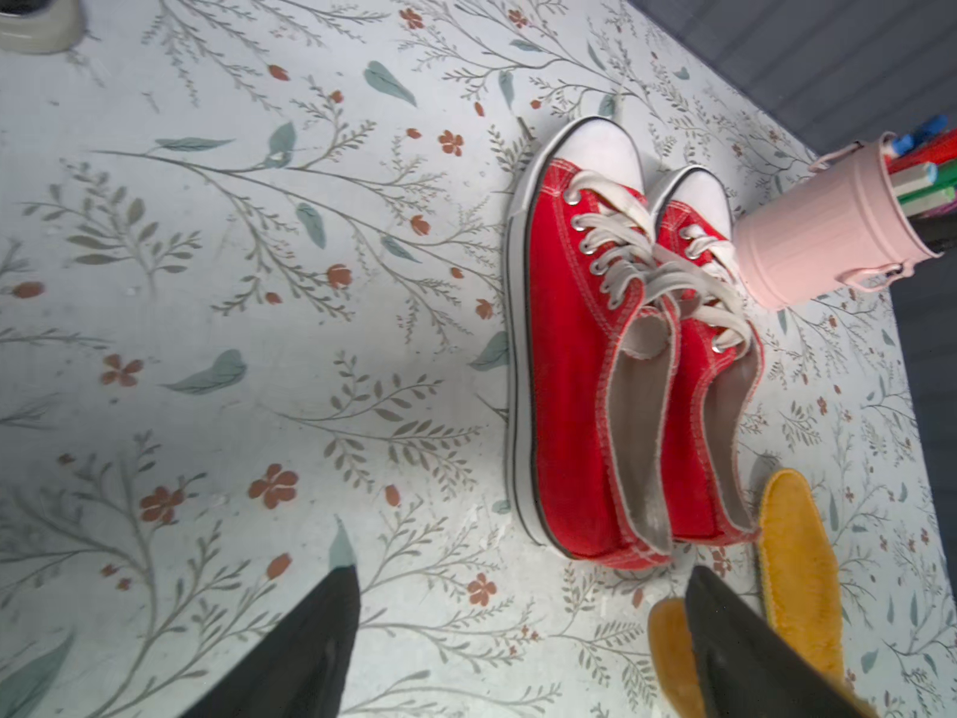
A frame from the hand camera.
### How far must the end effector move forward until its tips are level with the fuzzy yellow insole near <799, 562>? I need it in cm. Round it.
14 centimeters

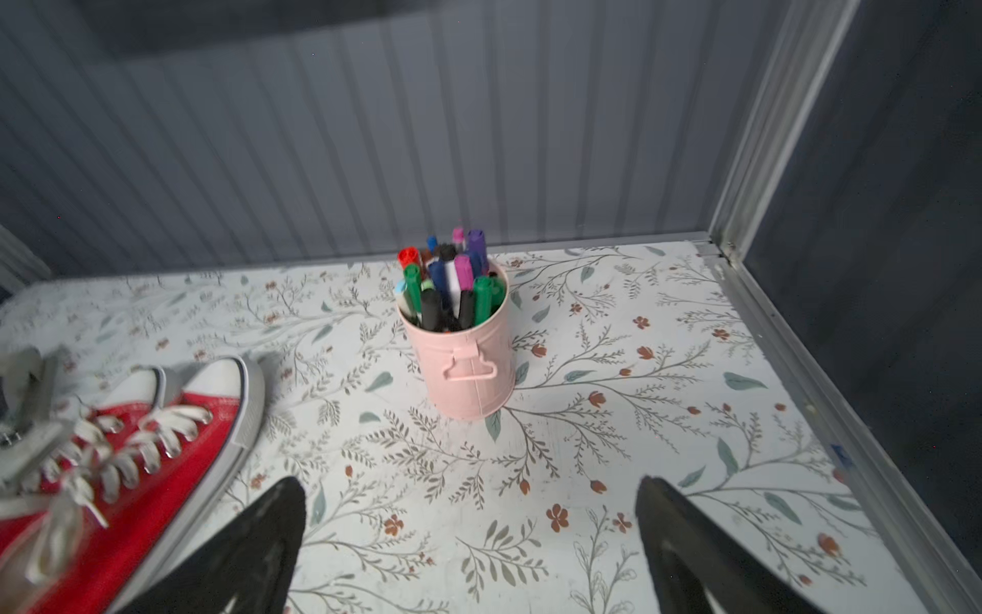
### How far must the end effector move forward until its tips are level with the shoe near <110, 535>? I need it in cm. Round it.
10 centimeters

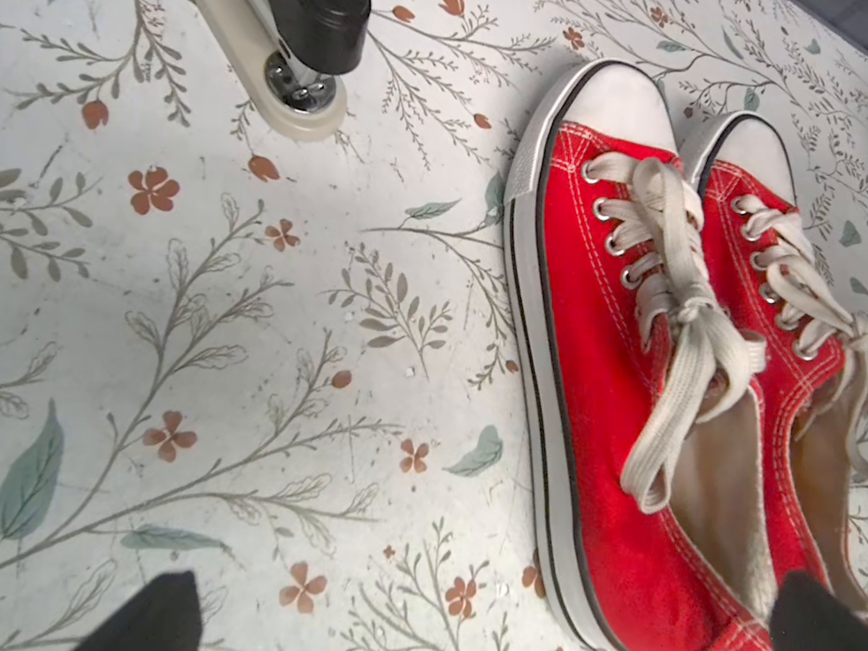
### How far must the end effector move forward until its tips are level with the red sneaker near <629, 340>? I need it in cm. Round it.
14 centimeters

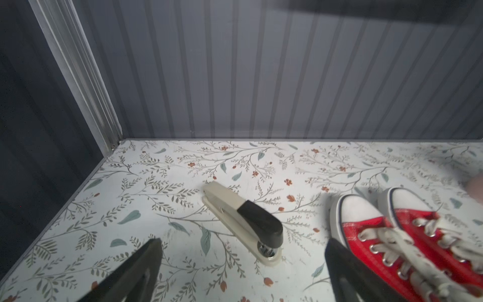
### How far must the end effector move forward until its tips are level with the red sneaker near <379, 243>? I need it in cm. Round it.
8 centimeters

